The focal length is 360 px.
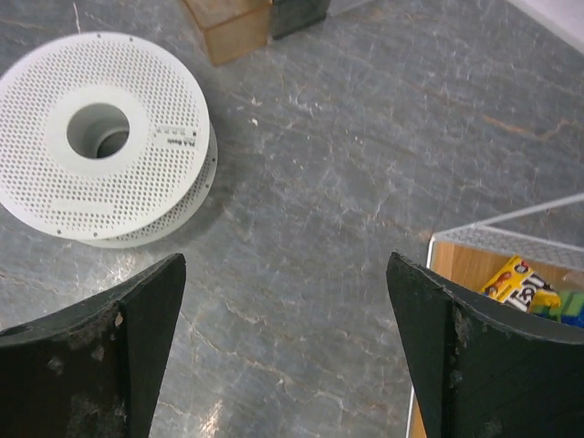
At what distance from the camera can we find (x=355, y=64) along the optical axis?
0.43m

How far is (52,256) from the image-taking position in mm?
358

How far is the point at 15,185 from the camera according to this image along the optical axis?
0.991 feet

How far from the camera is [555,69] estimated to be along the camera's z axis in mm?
453

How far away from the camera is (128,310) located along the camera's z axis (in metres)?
0.10

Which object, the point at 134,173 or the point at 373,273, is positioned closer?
the point at 134,173

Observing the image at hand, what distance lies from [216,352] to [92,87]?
279 mm

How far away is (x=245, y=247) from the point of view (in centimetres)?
37.6

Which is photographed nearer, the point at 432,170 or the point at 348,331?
the point at 348,331

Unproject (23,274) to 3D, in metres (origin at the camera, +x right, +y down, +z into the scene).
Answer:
(-0.267, 0.055, 0.352)

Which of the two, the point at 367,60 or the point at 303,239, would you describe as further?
the point at 367,60

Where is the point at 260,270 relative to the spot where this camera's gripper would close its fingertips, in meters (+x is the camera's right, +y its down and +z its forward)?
(-0.029, 0.035, 0.224)

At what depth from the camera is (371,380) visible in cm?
36.1

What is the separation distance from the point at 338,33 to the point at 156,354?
433 millimetres

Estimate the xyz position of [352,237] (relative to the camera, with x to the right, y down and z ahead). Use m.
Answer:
(0.068, 0.020, 0.388)

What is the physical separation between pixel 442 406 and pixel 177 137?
296mm

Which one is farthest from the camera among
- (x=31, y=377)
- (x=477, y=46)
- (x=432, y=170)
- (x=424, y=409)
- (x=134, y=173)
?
(x=477, y=46)

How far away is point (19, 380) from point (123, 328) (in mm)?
36

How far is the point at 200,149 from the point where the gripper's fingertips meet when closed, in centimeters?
20.9

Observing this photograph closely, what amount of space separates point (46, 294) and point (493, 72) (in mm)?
570

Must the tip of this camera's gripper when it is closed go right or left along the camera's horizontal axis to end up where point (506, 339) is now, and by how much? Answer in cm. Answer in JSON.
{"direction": "right", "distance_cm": 4.5}

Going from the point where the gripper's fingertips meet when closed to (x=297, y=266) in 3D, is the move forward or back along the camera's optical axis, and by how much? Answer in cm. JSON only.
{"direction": "forward", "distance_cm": 22.8}

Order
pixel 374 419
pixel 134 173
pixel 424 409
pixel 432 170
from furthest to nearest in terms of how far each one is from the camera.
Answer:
pixel 432 170, pixel 374 419, pixel 134 173, pixel 424 409

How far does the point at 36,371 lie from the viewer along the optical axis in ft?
0.20

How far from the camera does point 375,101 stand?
0.42 metres

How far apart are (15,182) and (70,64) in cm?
12.0

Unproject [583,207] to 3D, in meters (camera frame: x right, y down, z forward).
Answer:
(0.348, -0.014, 0.419)
